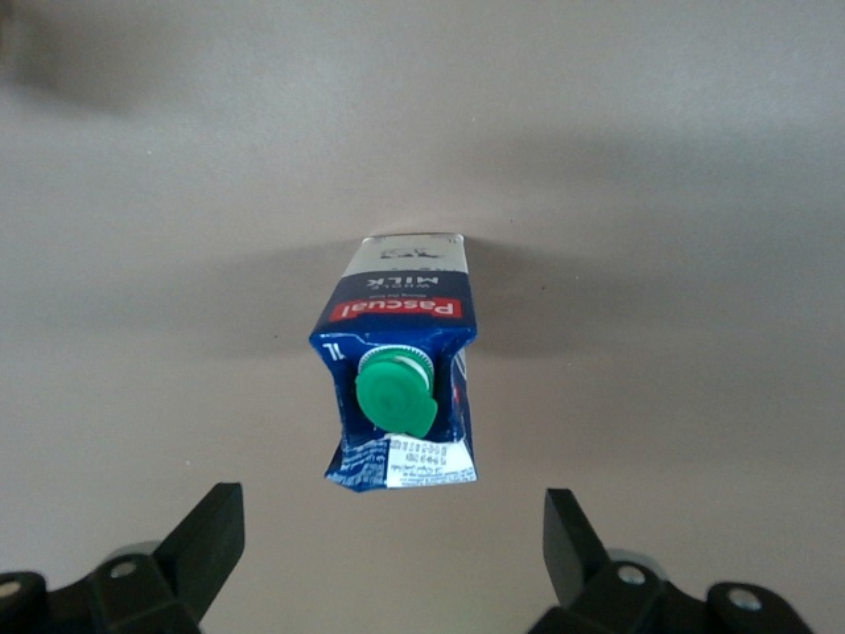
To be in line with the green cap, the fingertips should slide 0.2 centimeters to the left.
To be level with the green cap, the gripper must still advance 3.7 centimeters.
